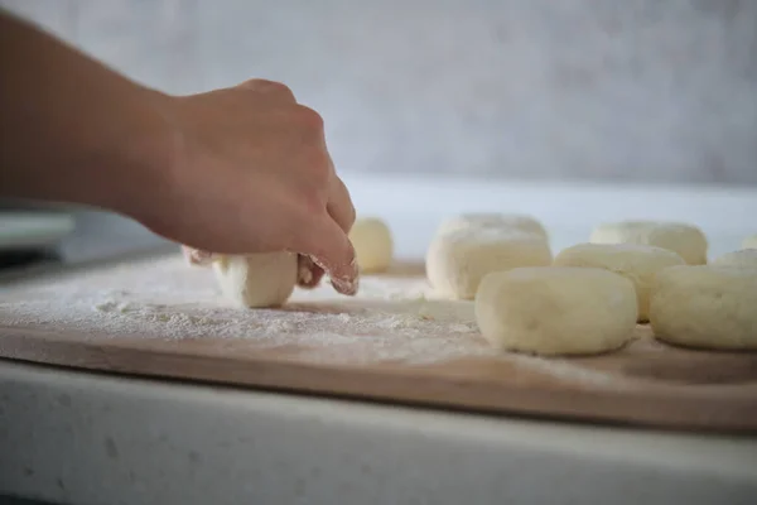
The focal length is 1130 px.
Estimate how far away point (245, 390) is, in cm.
49.4
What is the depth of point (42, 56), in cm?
44.1
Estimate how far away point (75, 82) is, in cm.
44.4
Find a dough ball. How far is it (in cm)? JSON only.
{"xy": [557, 309], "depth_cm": 50.5}
